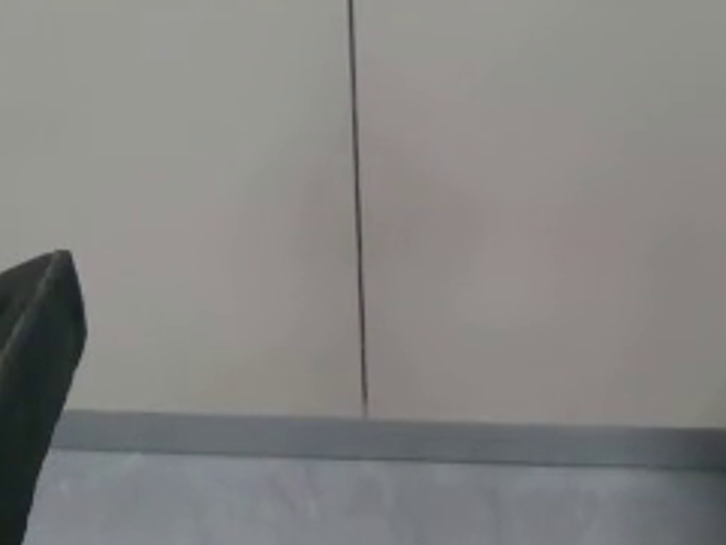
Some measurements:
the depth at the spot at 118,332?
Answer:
87.9 cm
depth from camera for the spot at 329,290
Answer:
84.1 cm
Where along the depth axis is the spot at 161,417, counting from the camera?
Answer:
102.9 cm
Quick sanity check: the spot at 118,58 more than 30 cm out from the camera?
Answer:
Yes
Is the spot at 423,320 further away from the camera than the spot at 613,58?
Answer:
Yes
